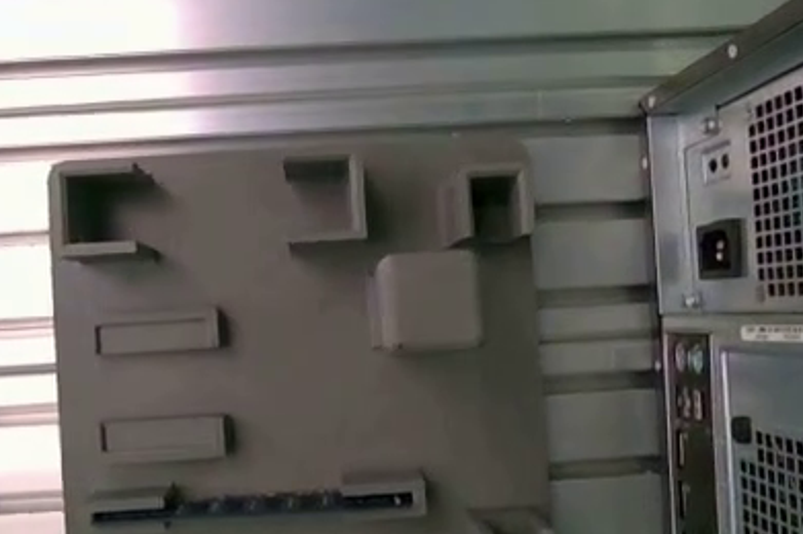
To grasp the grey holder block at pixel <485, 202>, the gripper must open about 40 millimeters.
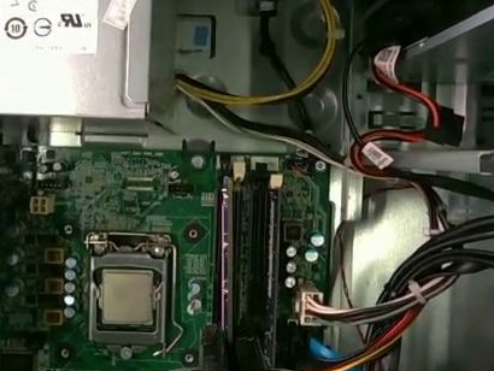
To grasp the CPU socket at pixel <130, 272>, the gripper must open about 46 millimeters.
